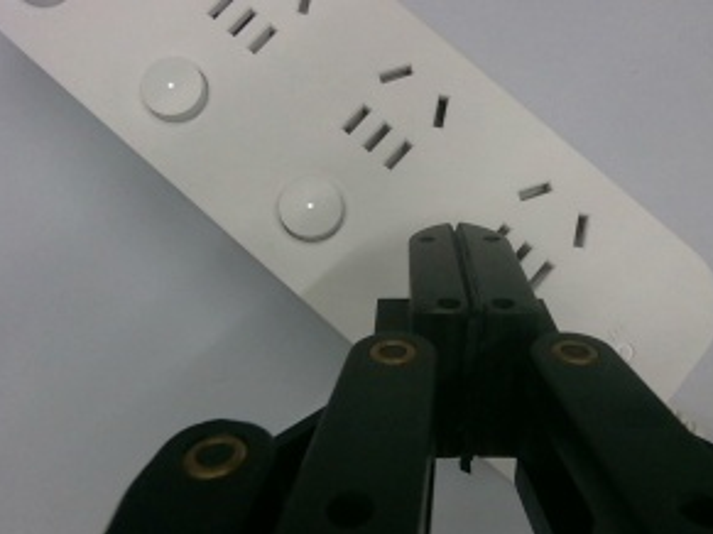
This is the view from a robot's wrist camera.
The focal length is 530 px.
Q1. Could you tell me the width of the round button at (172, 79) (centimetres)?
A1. Roughly 1.5 centimetres.

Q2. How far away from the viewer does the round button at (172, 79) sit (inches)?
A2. That's 4.8 inches.

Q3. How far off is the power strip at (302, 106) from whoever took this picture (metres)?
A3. 0.124 metres from the camera.

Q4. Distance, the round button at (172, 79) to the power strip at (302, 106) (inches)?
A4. About 1.2 inches apart.

